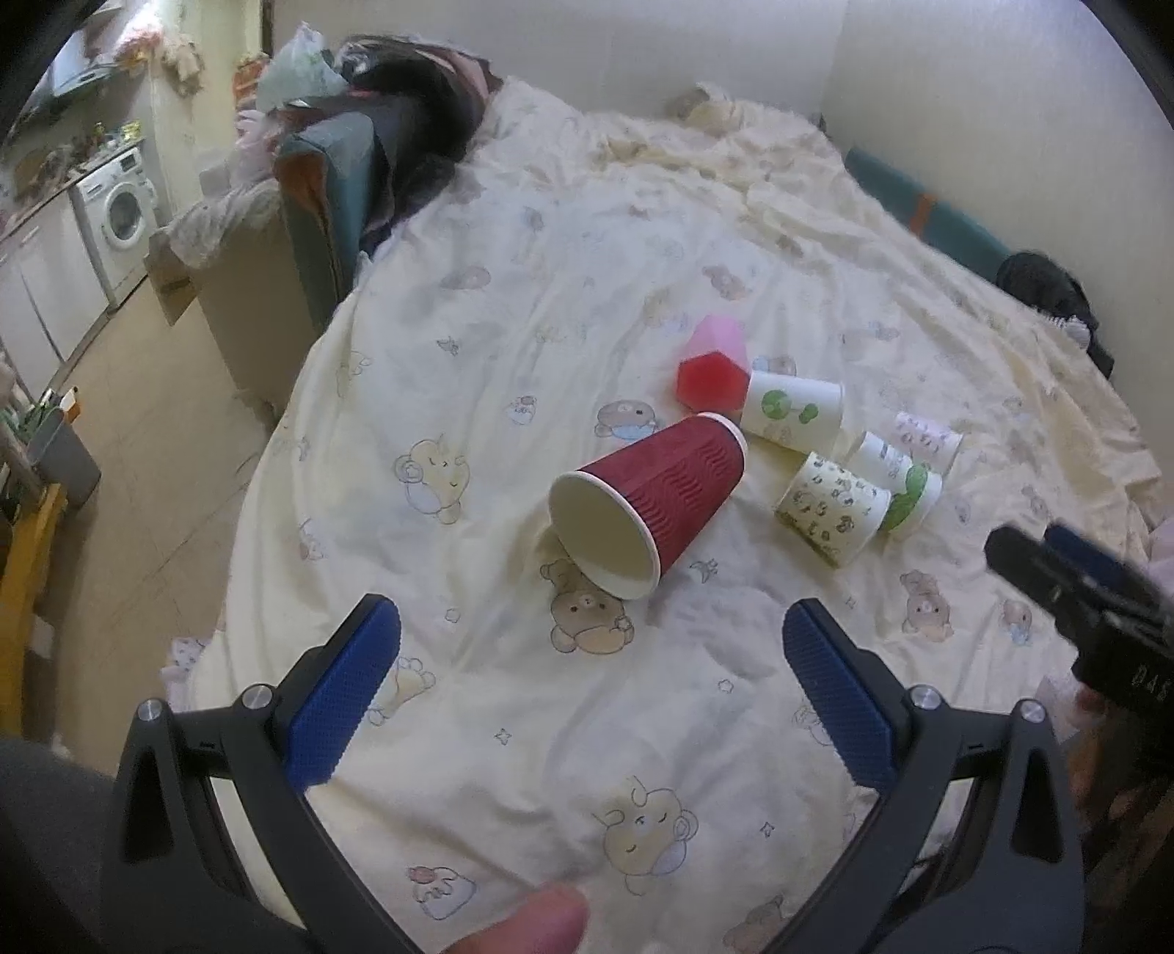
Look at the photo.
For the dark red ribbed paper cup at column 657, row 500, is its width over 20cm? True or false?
False
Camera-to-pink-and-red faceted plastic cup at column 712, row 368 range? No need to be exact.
Approx. 35cm
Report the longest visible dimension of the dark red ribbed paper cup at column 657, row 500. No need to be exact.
Approx. 14cm
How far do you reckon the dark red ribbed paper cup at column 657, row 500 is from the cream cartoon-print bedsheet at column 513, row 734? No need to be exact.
Approx. 14cm
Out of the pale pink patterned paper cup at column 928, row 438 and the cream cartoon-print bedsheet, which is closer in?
The cream cartoon-print bedsheet
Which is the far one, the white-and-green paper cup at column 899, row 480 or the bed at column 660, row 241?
The bed
